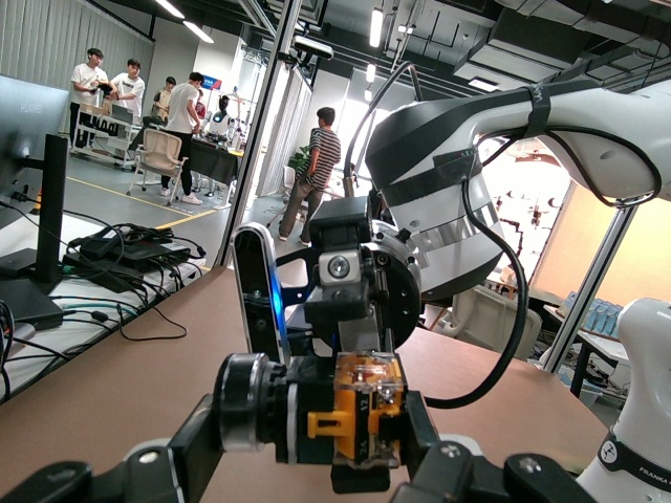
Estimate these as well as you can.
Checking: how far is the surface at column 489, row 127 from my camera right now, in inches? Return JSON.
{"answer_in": 14.0}
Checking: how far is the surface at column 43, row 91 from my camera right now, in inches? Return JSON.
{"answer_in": 34.6}
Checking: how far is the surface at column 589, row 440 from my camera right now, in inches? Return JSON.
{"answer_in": 40.1}
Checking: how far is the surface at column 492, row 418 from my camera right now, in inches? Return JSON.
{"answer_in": 38.3}
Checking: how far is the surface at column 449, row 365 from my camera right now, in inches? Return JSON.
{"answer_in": 47.7}
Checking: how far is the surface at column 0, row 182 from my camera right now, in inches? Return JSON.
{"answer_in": 31.8}
